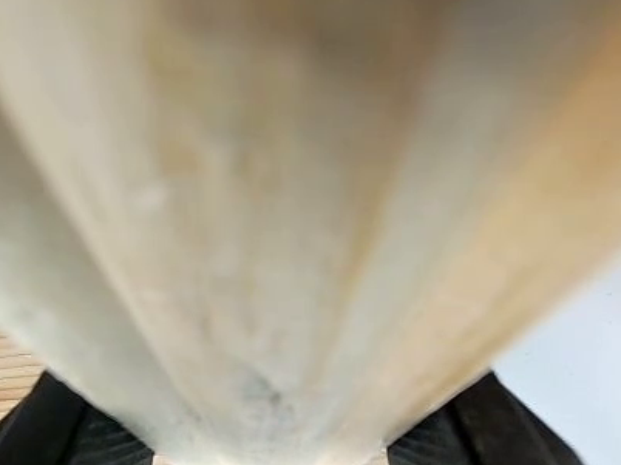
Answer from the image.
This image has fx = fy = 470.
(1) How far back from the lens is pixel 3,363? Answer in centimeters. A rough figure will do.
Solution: roughly 16 cm
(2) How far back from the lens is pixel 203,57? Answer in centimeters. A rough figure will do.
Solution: roughly 4 cm
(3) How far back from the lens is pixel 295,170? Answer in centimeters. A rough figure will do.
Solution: roughly 4 cm
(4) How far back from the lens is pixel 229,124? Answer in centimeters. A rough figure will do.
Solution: roughly 4 cm
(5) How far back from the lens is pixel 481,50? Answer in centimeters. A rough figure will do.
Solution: roughly 4 cm
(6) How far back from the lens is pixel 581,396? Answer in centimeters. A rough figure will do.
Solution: roughly 19 cm
